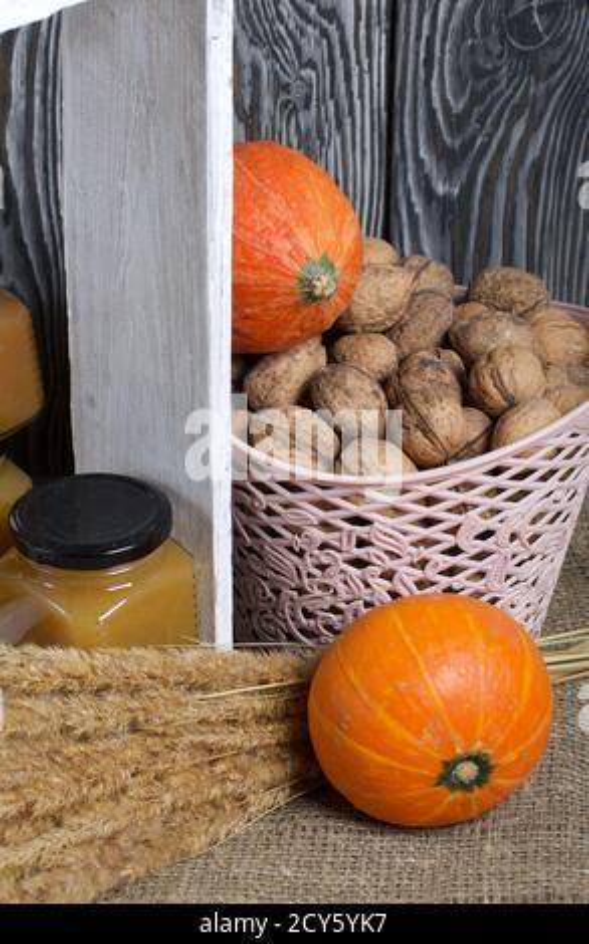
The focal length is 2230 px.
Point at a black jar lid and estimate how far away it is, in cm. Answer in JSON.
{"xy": [91, 523], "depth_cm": 91.3}
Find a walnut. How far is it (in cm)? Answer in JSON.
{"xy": [294, 432], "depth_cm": 96.5}
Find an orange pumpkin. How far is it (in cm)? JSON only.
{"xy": [431, 710], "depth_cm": 88.3}
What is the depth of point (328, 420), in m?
0.976
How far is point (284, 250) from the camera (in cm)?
95.5
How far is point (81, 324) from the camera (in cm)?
98.5
